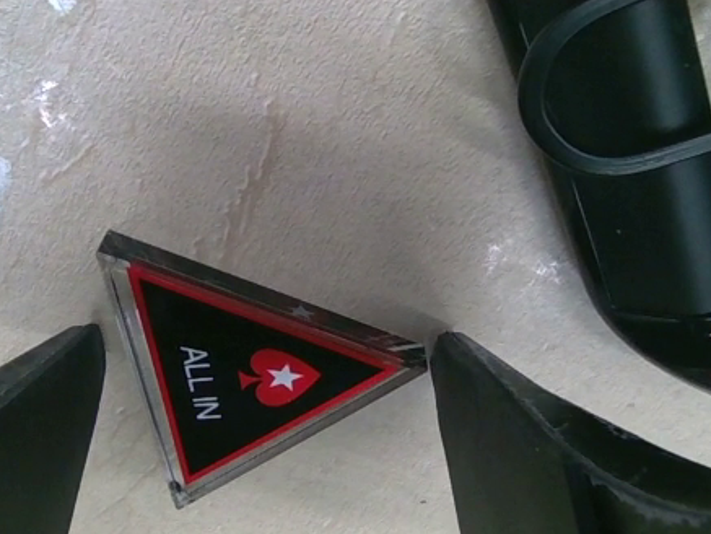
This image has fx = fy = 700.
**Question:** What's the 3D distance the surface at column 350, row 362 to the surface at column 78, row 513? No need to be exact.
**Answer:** roughly 88 mm

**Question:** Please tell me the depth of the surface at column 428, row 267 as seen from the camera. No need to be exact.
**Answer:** The depth is 145 mm.

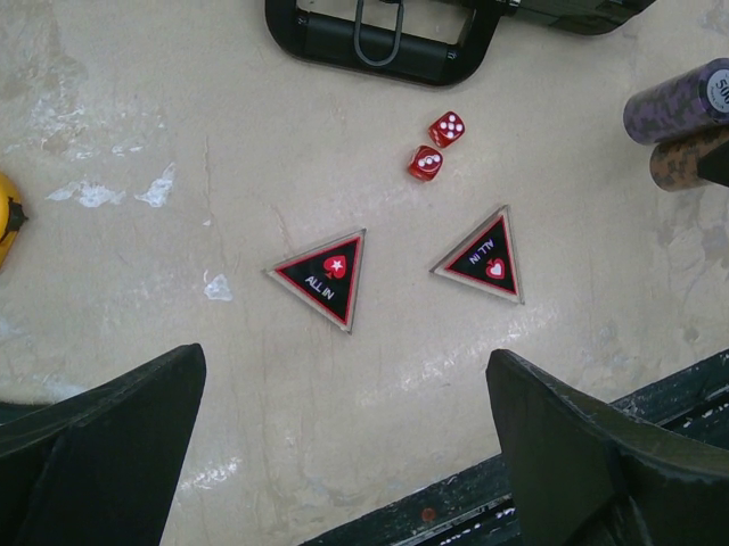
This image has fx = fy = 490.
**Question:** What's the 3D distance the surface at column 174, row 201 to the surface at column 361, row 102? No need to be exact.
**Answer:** roughly 135 mm

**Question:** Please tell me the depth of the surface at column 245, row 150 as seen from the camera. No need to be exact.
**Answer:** The depth is 310 mm.

